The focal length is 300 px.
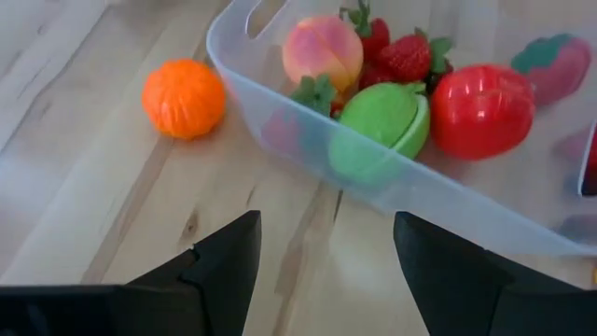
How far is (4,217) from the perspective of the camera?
187 millimetres

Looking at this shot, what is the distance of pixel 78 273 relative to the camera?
0.176m

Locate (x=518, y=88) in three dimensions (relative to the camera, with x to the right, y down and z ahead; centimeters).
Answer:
(11.9, -4.6, 16.4)

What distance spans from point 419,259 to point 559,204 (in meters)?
0.175

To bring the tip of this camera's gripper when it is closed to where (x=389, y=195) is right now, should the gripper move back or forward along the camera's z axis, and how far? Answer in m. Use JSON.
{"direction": "forward", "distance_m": 0.071}

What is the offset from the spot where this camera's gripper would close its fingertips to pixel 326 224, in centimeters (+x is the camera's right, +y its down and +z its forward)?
(0.5, 1.4, 8.0)

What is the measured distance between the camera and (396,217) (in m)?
0.107

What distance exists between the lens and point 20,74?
22.6cm

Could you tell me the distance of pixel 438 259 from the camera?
0.255 feet

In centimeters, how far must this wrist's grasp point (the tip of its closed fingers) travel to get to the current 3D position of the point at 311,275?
8.1

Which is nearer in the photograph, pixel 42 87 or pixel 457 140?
pixel 457 140

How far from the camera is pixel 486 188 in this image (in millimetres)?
200

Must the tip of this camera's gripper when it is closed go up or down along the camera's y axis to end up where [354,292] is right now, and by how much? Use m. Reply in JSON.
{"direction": "down", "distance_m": 0.051}

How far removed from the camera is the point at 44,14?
0.816 feet

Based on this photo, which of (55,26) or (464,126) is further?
(55,26)

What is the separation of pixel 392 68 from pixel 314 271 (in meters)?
0.137

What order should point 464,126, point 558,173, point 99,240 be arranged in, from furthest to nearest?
point 558,173
point 99,240
point 464,126

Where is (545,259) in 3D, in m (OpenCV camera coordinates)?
(0.150, 0.054, 0.184)

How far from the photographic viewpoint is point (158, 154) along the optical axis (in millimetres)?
205

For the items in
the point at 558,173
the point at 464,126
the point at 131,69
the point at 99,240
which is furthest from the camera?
the point at 131,69

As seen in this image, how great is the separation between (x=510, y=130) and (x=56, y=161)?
27.8 cm

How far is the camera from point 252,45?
242 mm

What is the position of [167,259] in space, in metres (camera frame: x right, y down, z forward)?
(-0.080, 0.052, 0.180)

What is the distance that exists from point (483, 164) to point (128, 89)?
26.2cm

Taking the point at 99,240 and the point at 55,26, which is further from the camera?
the point at 55,26

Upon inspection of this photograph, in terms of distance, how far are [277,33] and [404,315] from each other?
0.225 m

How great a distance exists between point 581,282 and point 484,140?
0.111 metres
